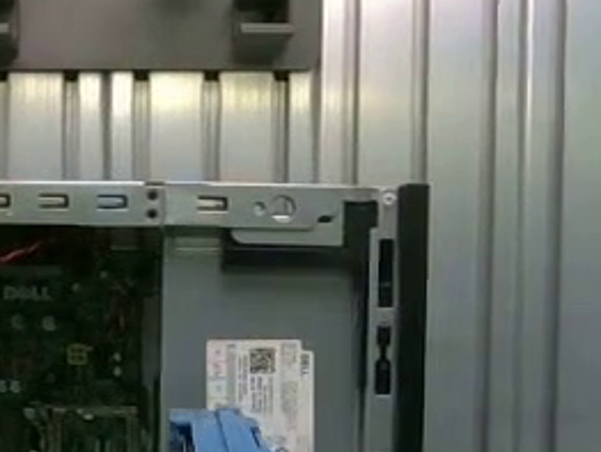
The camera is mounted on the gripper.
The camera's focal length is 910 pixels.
Pixel (141, 386) is at a depth of 482 mm.
Between pixel (301, 30) and pixel (239, 441), the one that lies farther from the camera is pixel (301, 30).
The estimated depth of pixel (26, 17) from the camera is 498 mm.
The distance between the camera and pixel (253, 150) comes out to 522 mm.
Pixel (448, 118) appears at a camera distance of 542 mm.
A string stretched from pixel (448, 118) to pixel (542, 384) would measure 162 mm.
Pixel (542, 384) sits 542 mm from the camera.
